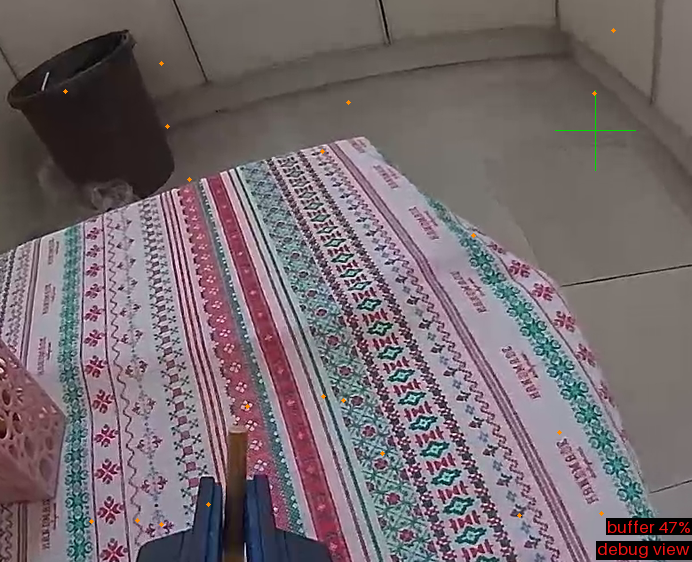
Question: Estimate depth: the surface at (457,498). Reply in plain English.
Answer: Its depth is about 10.6 inches.

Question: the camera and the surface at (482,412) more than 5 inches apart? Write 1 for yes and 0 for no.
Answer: 1

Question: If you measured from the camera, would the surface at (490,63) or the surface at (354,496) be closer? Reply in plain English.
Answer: The surface at (354,496) is closer to the camera.

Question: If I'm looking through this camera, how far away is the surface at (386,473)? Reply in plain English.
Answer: Roughly 11.3 inches from the viewpoint.

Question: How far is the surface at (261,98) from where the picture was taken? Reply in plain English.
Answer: 46.8 inches from the camera.

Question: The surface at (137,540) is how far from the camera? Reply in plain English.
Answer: Estimated at 10.7 inches.

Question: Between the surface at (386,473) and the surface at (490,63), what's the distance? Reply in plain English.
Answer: About 44.8 inches.

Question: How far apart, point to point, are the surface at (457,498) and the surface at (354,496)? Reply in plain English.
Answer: Around 2.2 inches, point to point.

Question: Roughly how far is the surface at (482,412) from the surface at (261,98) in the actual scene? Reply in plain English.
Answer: Around 41.1 inches.

